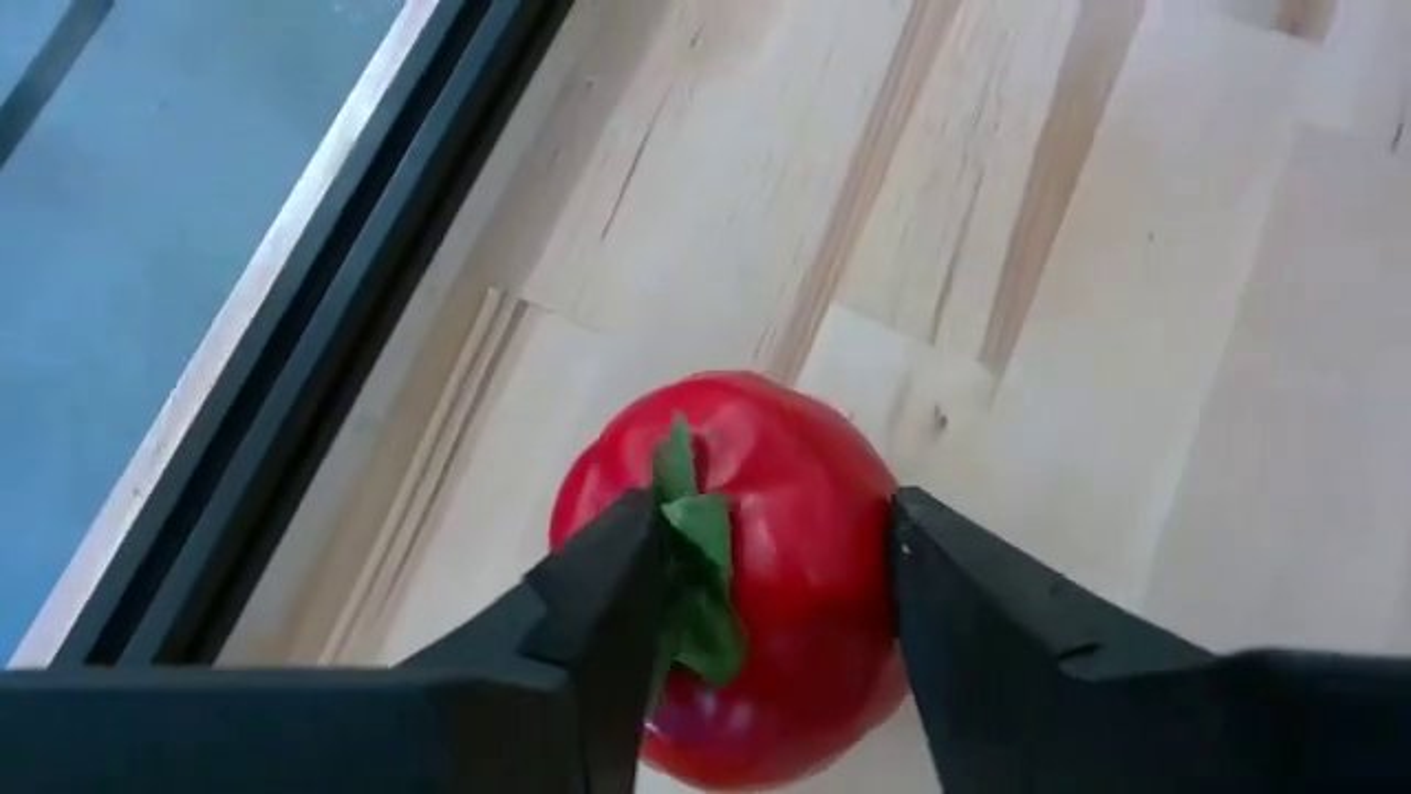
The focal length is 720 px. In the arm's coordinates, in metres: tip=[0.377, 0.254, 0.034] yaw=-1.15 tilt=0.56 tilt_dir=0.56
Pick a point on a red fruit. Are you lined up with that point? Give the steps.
Red fruit: pixel (741, 735)
Going straight down, the gripper lands at: (776, 527)
Gap right in the image ≈ -0.005 m
Gap up in the image ≈ -0.028 m
Image right, in the arm's axes = (cos(yaw), sin(yaw)) = (cos(-1.15), sin(-1.15)) = (0.408, -0.913)
Image up, in the arm's axes = (-sin(yaw), cos(yaw)) = (0.913, 0.408)
Move = gap right × image right + gap up × image up = -0.005 × (0.408, -0.913) + (-0.028) × (0.913, 0.408) = (-0.028, -0.007) m
Goal = tip + move = (0.377, 0.254) + (-0.028, -0.007) = (0.349, 0.247) m
Distance to move = √((-0.028)² + (-0.007)²) = 0.029 m
Lined up (within 0.02 m)? 0.029 ≥ 0.02, so no
